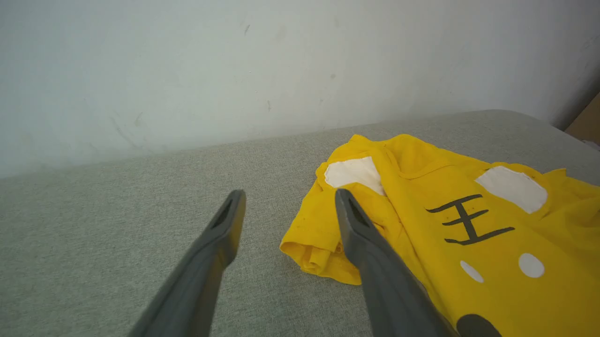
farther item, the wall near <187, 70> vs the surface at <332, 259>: the wall near <187, 70>
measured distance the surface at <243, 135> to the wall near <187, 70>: 155 millimetres
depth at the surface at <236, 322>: 151 millimetres
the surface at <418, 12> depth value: 404 millimetres
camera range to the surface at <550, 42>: 528 millimetres
